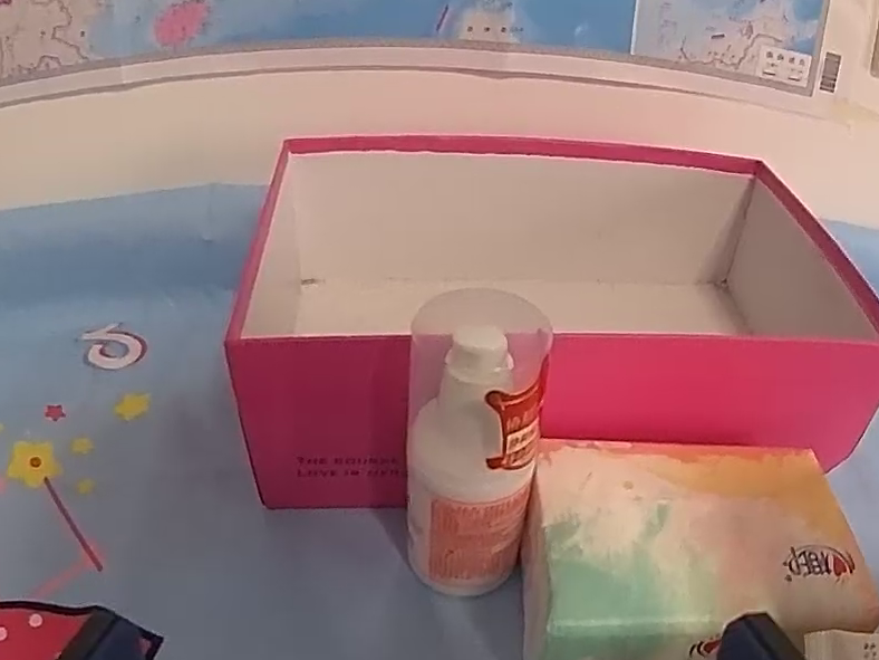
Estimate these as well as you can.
> If you had to point to where the pink box at (705, 312) is, would you point right or left of centre?
A) right B) left
A
> Which side should I shove the pink box at (705, 312) from, left or right, so it slides out of the frame across the closer side edge?
A) left B) right
A
